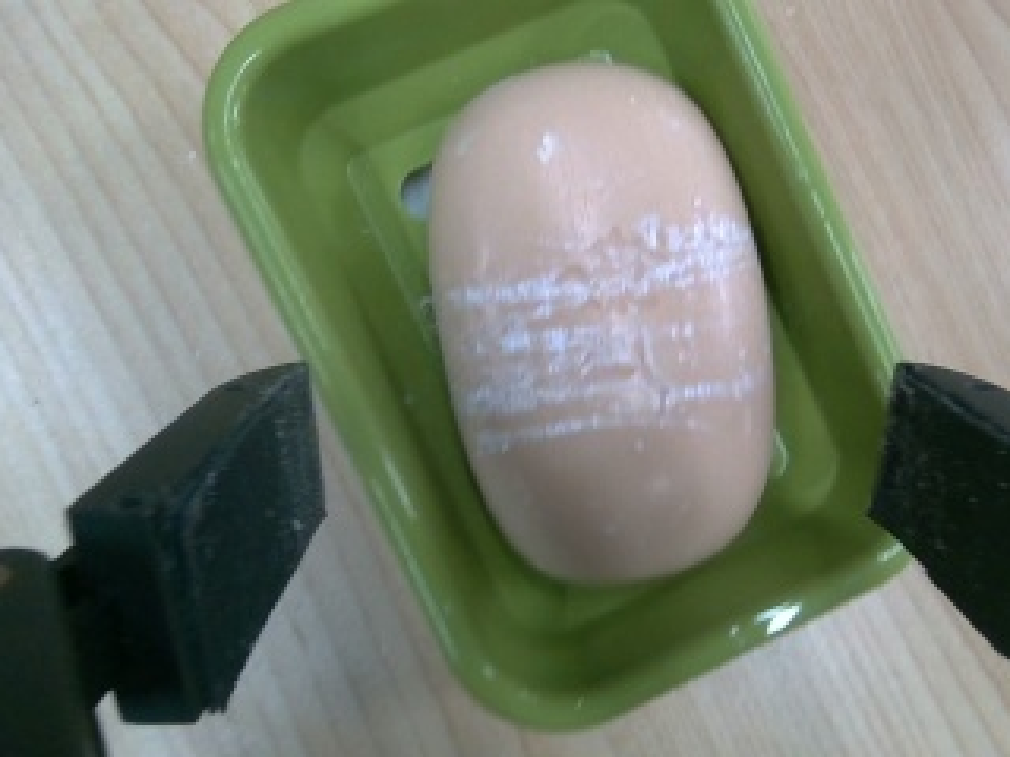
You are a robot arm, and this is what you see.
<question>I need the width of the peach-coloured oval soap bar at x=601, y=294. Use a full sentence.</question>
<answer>The estimated width of the peach-coloured oval soap bar at x=601, y=294 is 2.1 in.</answer>
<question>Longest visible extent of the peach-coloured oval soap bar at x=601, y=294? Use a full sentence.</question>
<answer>The overall length of the peach-coloured oval soap bar at x=601, y=294 works out to 3.5 in.</answer>
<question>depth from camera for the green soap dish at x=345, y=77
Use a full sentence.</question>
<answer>The green soap dish at x=345, y=77 lies at roughly 4.8 in from the camera.</answer>
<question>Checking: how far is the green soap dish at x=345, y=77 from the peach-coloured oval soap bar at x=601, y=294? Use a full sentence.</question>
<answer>The peach-coloured oval soap bar at x=601, y=294 lies at a distance from the green soap dish at x=345, y=77 of about 2.5 in.</answer>
